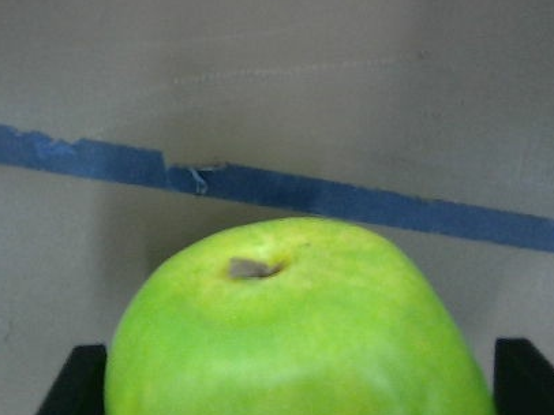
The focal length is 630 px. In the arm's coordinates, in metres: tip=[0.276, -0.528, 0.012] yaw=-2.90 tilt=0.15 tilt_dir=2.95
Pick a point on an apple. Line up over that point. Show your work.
Apple: pixel (288, 335)
Going straight down, the gripper lands at: (284, 325)
Error right in the picture ≈ -0.009 m
Error up in the picture ≈ 0.025 m
Picture right, in the arm's axes = (cos(yaw), sin(yaw)) = (cos(-2.90), sin(-2.90)) = (-0.971, -0.239)
Picture up, in the arm's axes = (-sin(yaw), cos(yaw)) = (0.239, -0.971)
Move = error right × picture right + error up × picture up = -0.009 × (-0.971, -0.239) + 0.025 × (0.239, -0.971) = (0.015, -0.022) m
New position = tip + move = (0.276, -0.528) + (0.015, -0.022) = (0.291, -0.550) m
Distance to move = √(0.015² + (-0.022)²) = 0.027 m
Lined up already (within 0.02 m)? 0.027 ≥ 0.02, so no
